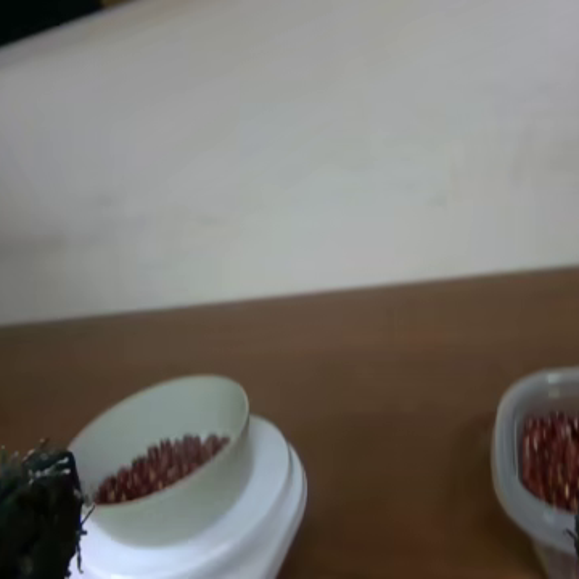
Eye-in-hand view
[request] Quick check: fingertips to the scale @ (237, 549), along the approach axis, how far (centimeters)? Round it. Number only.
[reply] 13
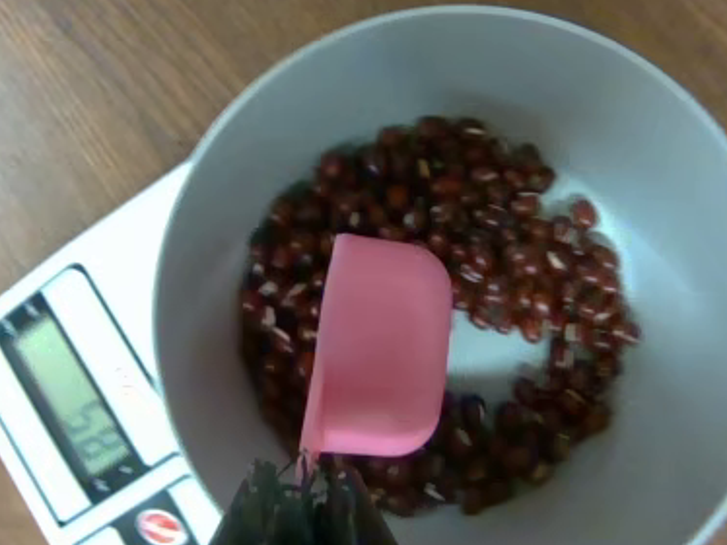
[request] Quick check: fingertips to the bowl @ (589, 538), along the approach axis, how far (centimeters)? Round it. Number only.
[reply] 2
